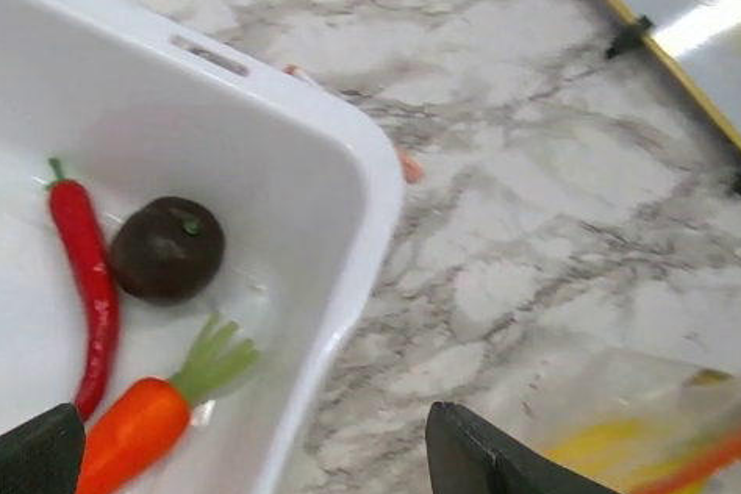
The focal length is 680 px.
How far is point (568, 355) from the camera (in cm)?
46.5
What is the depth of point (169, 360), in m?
0.408
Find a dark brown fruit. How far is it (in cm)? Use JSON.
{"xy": [166, 249], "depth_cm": 37.0}
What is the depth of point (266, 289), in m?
0.427
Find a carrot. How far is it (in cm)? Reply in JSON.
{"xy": [143, 419], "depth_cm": 36.2}
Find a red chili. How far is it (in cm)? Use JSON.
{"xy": [91, 277], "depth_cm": 39.0}
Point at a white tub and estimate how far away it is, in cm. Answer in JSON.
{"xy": [330, 153], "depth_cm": 31.3}
